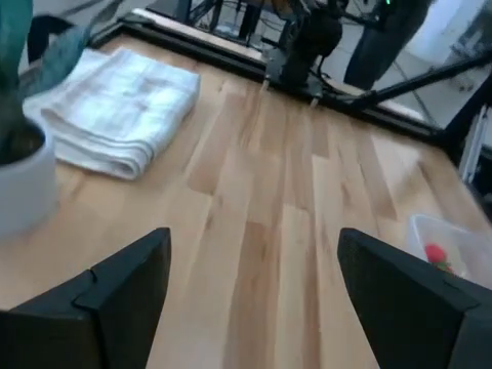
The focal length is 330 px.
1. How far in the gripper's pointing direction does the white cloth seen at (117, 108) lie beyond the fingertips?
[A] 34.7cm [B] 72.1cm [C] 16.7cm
[A]
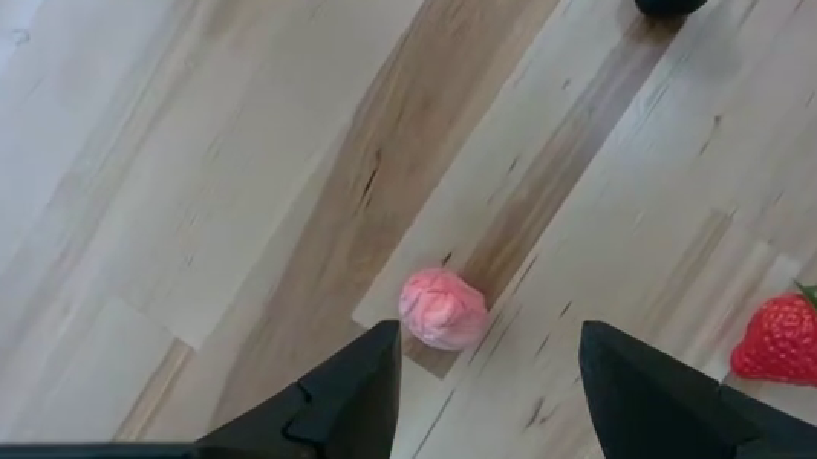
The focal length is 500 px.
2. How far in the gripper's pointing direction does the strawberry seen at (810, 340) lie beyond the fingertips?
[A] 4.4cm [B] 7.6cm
[A]
